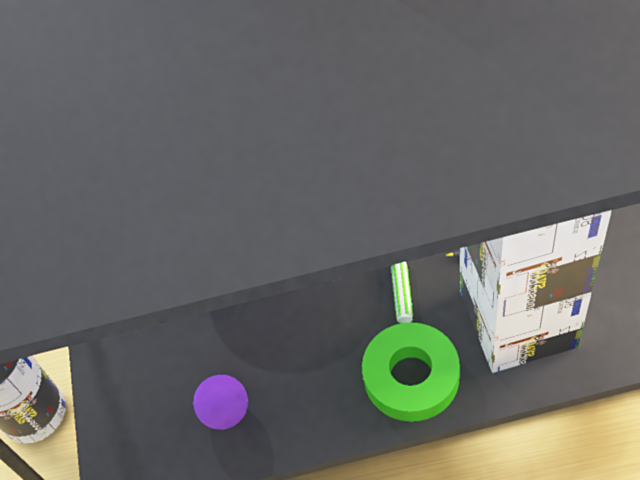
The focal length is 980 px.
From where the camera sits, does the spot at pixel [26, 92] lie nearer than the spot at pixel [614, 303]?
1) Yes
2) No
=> 1)
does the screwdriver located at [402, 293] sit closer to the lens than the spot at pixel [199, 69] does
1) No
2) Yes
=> 1)
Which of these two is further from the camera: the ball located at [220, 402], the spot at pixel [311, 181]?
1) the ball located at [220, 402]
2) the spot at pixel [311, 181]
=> 1)
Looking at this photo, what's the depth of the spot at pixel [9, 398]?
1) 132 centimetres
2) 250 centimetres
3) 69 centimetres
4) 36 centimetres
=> 3)
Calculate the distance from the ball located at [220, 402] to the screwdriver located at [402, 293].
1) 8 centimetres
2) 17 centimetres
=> 2)
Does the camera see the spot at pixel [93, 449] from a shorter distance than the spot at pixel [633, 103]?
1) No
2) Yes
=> 1)
